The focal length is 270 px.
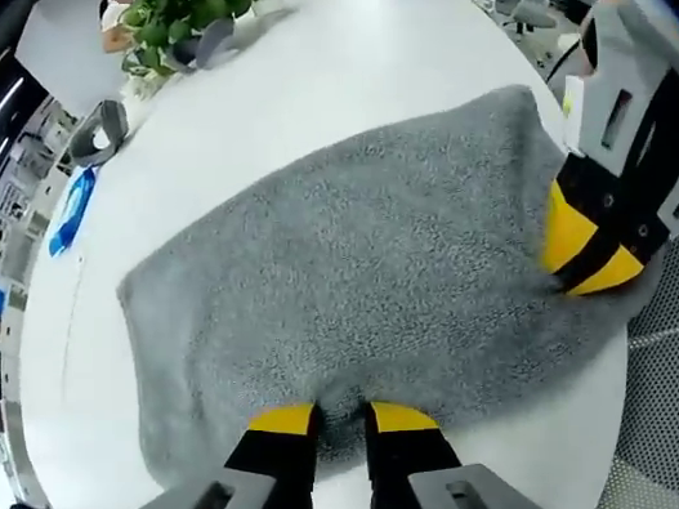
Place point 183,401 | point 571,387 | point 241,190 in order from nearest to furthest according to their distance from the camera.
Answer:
point 571,387
point 183,401
point 241,190

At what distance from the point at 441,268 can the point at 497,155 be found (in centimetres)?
8.1

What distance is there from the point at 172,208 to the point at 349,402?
0.229 m

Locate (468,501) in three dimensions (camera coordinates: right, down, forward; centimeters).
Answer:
(3.0, 5.8, 3.9)

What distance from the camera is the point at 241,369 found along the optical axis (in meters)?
0.129

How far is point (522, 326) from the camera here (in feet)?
0.336

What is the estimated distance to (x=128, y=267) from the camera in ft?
0.704

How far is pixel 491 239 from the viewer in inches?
4.71

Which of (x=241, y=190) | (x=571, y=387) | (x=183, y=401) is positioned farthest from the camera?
(x=241, y=190)

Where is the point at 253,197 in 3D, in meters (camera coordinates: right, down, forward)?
(-0.060, -0.040, 0.182)

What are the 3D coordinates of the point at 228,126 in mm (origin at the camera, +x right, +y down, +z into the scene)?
(-118, -138, 253)

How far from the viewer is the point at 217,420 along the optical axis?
0.391 ft

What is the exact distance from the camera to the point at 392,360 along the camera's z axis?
0.114 metres

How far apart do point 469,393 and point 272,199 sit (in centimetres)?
16.0

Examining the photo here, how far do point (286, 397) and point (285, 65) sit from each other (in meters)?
0.364

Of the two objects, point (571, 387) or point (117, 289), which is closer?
point (571, 387)

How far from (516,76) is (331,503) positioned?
37.9 centimetres

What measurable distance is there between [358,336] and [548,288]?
0.321ft

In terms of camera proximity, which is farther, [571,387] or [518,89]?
[518,89]

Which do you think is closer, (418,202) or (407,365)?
(407,365)

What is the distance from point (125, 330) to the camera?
0.184 metres

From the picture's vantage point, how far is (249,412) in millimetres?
118

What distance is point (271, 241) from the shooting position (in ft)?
0.525
